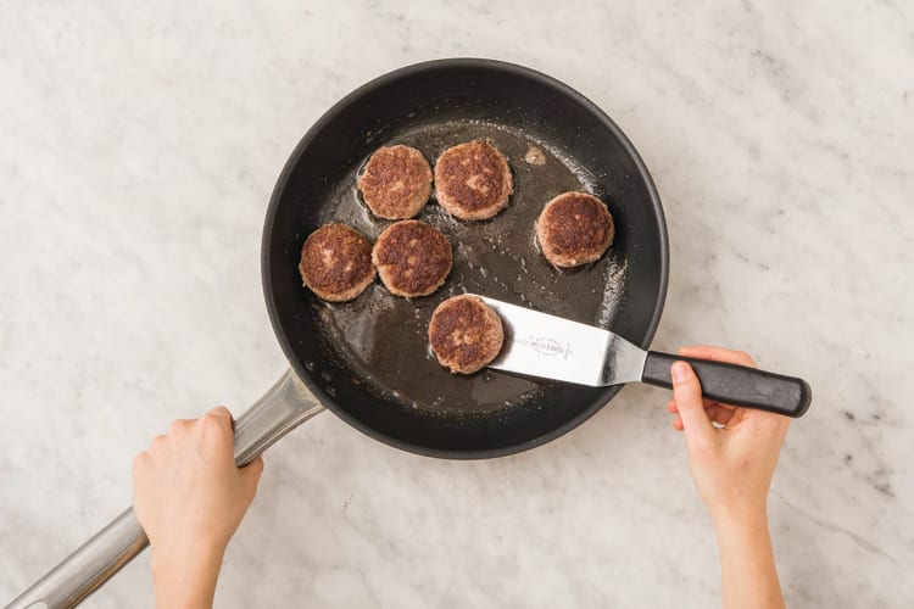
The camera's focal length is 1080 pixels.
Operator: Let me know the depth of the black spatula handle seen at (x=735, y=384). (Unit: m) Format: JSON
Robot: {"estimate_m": 0.682}
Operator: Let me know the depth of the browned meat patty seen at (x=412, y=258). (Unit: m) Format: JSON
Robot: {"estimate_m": 0.798}
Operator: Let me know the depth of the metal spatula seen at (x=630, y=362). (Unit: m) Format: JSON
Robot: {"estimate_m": 0.732}
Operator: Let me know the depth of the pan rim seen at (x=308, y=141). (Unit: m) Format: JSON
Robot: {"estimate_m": 0.774}
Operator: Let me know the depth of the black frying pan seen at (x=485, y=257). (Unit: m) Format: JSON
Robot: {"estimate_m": 0.823}
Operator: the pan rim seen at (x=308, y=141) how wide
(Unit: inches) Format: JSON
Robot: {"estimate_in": 11.2}
